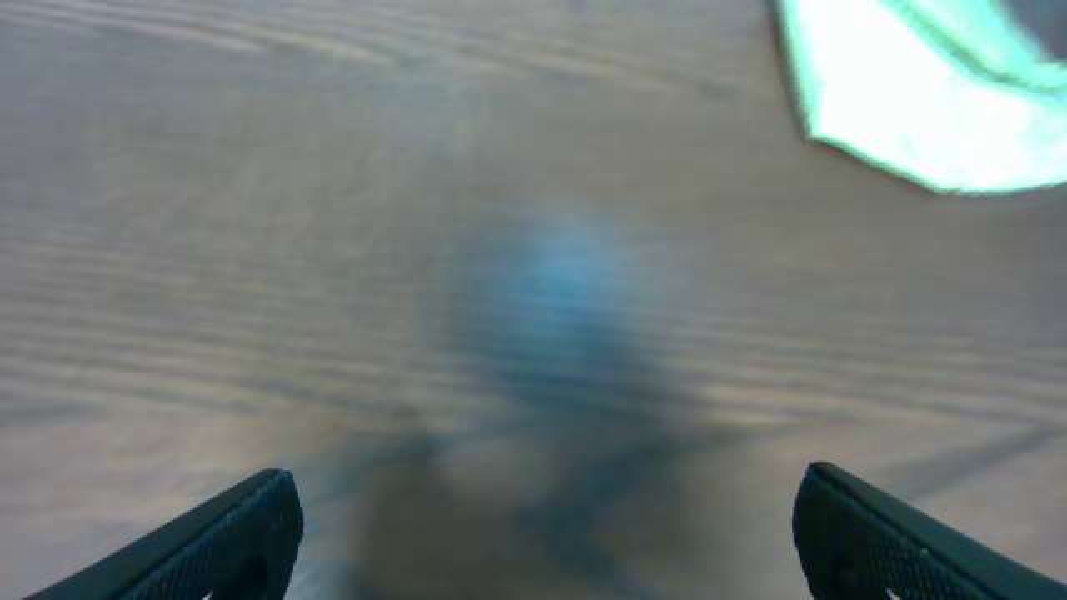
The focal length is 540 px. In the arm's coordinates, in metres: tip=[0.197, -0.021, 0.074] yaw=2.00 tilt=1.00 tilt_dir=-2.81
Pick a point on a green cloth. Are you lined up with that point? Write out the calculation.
Green cloth: pixel (931, 85)
Going straight down, the gripper lands at: (490, 548)
Gap right in the picture ≈ 0.232 m
Gap up in the picture ≈ 0.238 m
Picture right, in the arm's axes = (cos(yaw), sin(yaw)) = (cos(2.00), sin(2.00)) = (-0.416, 0.909)
Picture up, in the arm's axes = (-sin(yaw), cos(yaw)) = (-0.909, -0.416)
Move = gap right * picture right + gap up * picture up = 0.232 * (-0.416, 0.909) + 0.238 * (-0.909, -0.416) = (-0.313, 0.112) m
New position = tip + move = (0.197, -0.021) + (-0.313, 0.112) = (-0.116, 0.091) m
Distance to move = sqrt((-0.313)^2 + 0.112^2) = 0.332 m
Lined up (within 0.02 m)? 0.332 >= 0.02, so no
